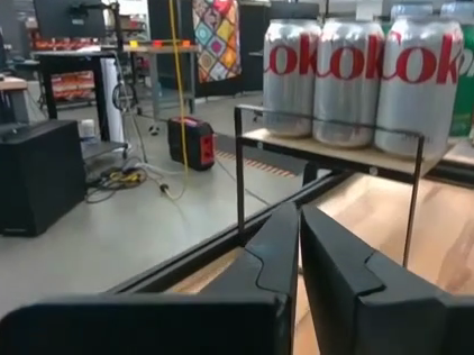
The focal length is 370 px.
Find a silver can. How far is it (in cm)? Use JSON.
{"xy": [293, 34], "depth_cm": 36.8}
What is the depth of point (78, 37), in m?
2.82
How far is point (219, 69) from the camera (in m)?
5.74
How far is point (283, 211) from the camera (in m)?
0.10
